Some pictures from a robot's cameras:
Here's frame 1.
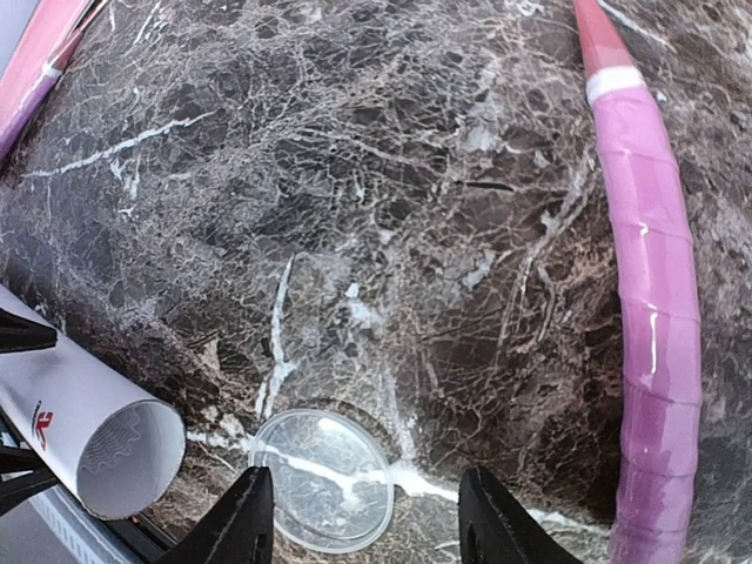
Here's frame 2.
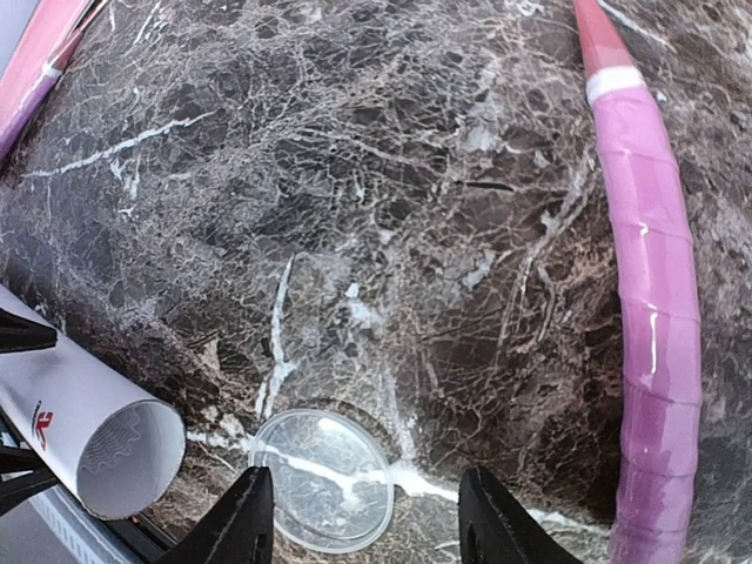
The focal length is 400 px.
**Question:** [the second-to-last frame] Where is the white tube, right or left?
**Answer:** Left

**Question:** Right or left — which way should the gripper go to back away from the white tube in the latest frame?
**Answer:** Right

